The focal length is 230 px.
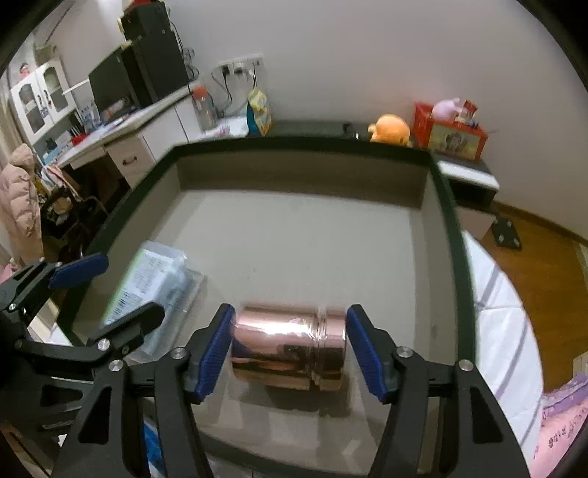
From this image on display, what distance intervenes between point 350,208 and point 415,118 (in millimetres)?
1004

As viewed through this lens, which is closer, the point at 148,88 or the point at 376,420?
the point at 376,420

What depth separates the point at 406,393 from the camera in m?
0.052

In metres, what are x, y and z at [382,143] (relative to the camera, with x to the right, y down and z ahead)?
(0.079, -0.092, 0.165)

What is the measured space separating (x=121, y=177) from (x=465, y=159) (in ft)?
9.047

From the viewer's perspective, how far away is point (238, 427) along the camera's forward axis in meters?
0.104

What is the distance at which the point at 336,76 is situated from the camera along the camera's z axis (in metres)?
0.788

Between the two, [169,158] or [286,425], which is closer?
[286,425]

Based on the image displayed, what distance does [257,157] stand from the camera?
205 mm

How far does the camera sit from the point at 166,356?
0.067 metres

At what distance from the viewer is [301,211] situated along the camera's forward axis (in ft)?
0.652

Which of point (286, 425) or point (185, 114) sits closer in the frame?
point (286, 425)

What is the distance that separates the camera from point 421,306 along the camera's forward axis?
129 millimetres

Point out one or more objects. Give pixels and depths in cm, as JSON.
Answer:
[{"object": "tray", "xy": [446, 228], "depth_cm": 11.7}, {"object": "shiny copper-coloured jar", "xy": [290, 348], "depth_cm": 9.1}]

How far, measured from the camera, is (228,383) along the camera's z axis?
0.122 metres

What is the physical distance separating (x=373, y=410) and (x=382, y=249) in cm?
11.6

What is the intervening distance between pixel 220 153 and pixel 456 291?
233 mm

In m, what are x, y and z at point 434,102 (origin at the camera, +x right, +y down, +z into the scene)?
(0.686, -0.703, 0.724)
